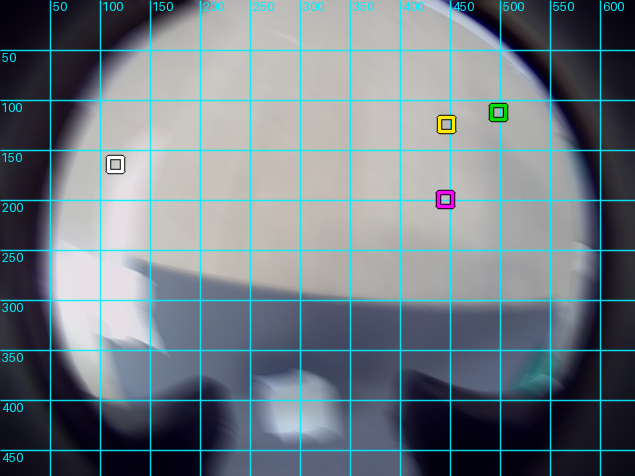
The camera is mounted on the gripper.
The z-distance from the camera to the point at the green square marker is 11.7 cm.
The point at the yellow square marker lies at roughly 10.7 cm from the camera.
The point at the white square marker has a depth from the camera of 8.5 cm.
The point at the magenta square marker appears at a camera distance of 10.4 cm.
